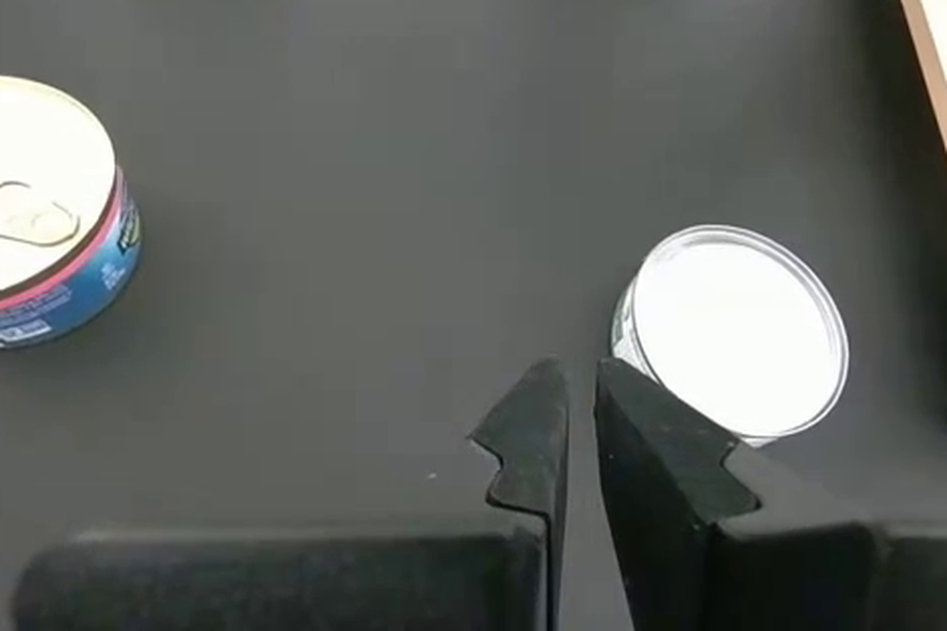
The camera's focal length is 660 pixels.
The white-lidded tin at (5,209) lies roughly 19.6 centimetres from the fingertips.
